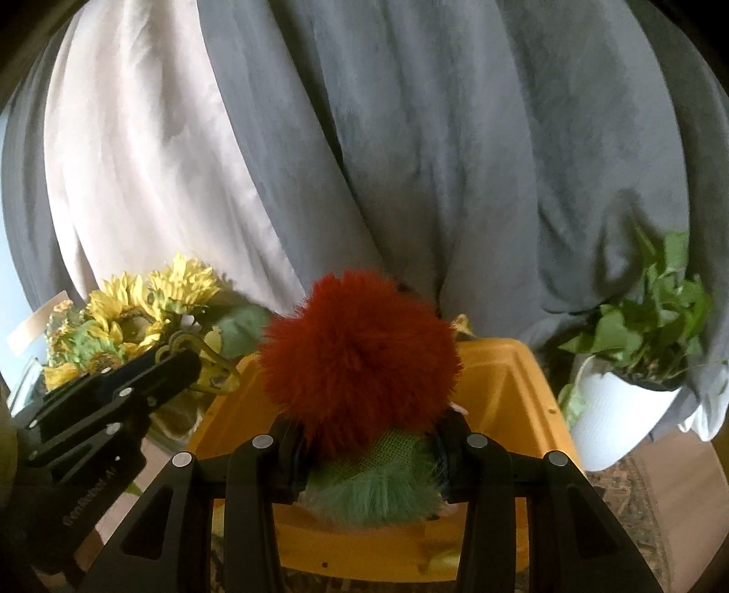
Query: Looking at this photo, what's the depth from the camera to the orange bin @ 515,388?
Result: About 222 mm from the camera.
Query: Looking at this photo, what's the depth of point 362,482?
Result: About 75 mm from the camera.
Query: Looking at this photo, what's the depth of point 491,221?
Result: About 225 mm from the camera.
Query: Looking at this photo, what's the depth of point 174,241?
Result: About 309 mm from the camera.
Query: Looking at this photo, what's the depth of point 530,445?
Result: About 175 mm from the camera.
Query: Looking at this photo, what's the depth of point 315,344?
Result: About 92 mm from the camera.
